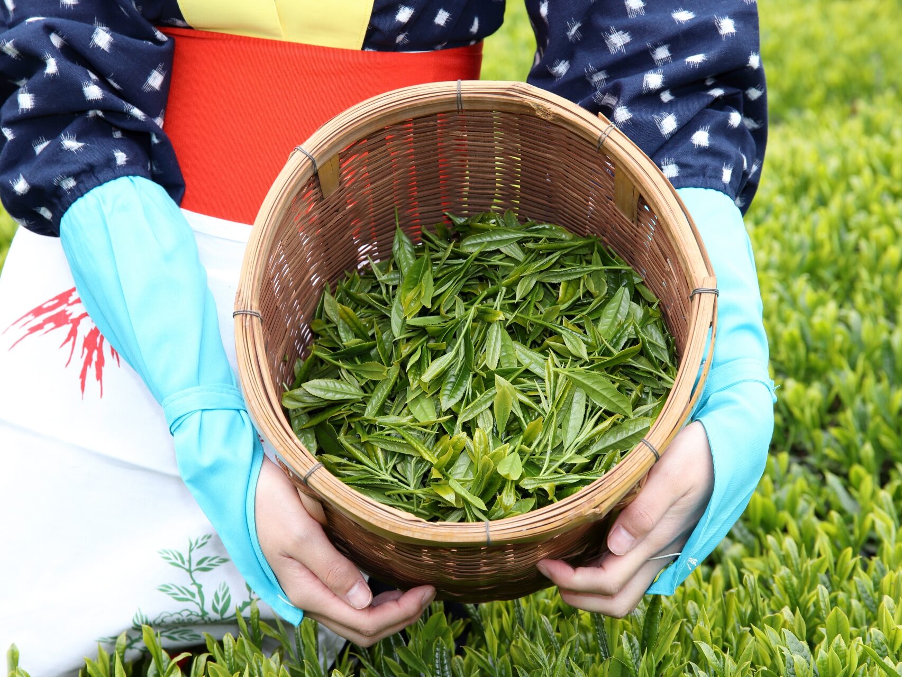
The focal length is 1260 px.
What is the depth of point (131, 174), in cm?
81.1
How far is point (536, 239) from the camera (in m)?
0.869
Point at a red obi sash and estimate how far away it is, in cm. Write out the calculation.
Location: (272, 106)
Edge pixels: (172, 142), (481, 44)
Span in the image = sqrt((481 - 172)^2 + (142 - 44)^2) = 324 px
Physical span ≈ 22.1 cm
Distance from the camera = focal length * physical span / span in the image = 1260 * 22.1 / 324 = 85.9 cm
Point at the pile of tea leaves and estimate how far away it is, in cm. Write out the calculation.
Location: (483, 371)
Edge pixels: (288, 411), (664, 327)
Span in the image = sqrt((664 - 288)^2 + (411 - 327)^2) = 385 px
Physical span ≈ 24.5 cm
Distance from the camera = focal length * physical span / span in the image = 1260 * 24.5 / 385 = 80.2 cm
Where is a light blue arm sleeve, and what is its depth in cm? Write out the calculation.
Location: (172, 353)
Edge pixels: (103, 184), (295, 624)
Span in the image = sqrt((295 - 103)^2 + (624 - 184)^2) = 480 px
Physical span ≈ 29.3 cm
Distance from the camera = focal length * physical span / span in the image = 1260 * 29.3 / 480 = 76.9 cm
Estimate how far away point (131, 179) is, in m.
0.807
